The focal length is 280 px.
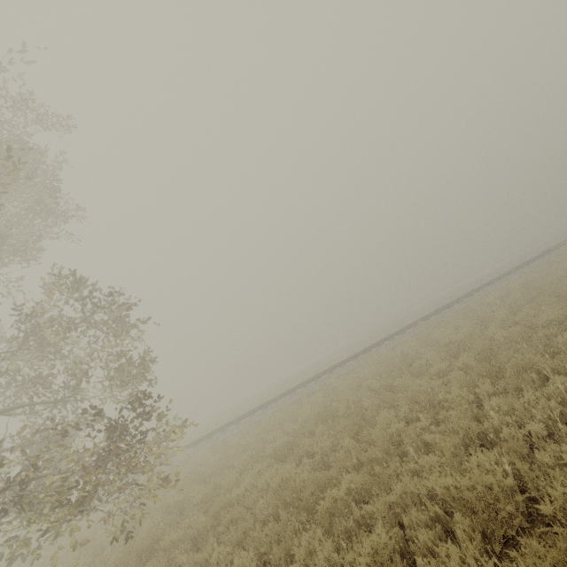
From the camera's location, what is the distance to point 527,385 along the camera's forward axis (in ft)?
19.8

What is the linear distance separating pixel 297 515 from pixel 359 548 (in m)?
2.15

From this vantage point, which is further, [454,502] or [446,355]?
[446,355]

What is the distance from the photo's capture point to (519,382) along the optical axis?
5863mm

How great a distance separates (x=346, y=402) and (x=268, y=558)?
19.1 feet

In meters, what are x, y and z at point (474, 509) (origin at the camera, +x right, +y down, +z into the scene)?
(2.39, 2.83, 3.55)

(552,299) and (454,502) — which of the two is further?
(552,299)

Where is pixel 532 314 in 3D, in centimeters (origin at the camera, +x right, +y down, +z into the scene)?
(893, 109, 1015)

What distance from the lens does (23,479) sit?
590 centimetres

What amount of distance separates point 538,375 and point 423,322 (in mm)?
15206

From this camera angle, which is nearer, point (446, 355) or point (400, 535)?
point (400, 535)

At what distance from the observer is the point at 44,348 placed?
29.7 feet

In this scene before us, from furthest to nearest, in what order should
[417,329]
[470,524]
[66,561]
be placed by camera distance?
[417,329] > [66,561] > [470,524]

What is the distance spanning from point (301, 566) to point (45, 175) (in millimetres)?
13889

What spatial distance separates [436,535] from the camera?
3.72 metres

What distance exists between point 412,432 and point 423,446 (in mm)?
302

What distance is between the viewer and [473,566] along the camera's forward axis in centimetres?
282

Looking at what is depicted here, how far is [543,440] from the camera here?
4480mm

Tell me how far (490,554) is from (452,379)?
5519mm

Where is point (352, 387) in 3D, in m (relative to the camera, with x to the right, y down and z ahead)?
(3.40, 5.15, 14.04)

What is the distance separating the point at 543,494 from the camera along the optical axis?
12.2 feet

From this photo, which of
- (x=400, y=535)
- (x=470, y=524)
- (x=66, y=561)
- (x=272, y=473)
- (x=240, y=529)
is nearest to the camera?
(x=470, y=524)
